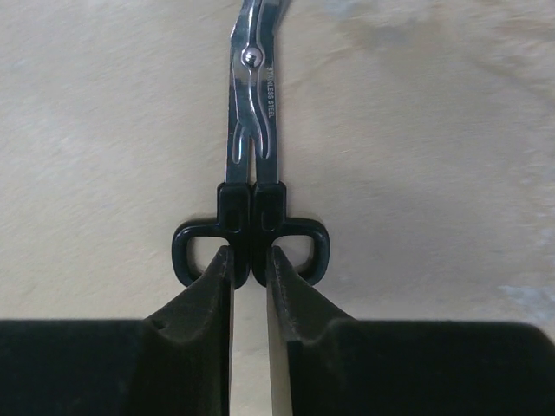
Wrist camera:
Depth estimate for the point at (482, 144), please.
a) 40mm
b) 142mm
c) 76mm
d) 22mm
b)
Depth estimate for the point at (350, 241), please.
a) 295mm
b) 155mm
b)
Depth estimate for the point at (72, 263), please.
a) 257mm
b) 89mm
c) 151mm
c)
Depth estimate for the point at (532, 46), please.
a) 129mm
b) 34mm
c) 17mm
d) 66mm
a)
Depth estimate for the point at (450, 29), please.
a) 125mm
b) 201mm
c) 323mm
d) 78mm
a)
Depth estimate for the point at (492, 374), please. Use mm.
32mm
